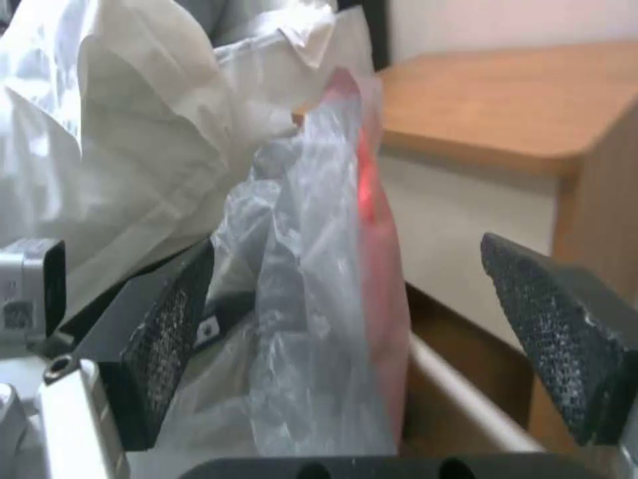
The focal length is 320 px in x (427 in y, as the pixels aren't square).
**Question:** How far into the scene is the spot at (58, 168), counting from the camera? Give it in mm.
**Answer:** 377

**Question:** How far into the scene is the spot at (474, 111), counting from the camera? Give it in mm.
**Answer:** 341

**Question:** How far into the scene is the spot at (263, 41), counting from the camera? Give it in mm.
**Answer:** 555

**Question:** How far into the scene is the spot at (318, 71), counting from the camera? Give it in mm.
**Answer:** 614

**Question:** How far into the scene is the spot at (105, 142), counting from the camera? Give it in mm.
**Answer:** 393

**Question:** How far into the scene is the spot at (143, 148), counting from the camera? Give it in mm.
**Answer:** 421

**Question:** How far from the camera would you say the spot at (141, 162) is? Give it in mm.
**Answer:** 425

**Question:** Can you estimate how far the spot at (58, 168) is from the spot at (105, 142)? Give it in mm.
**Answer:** 54

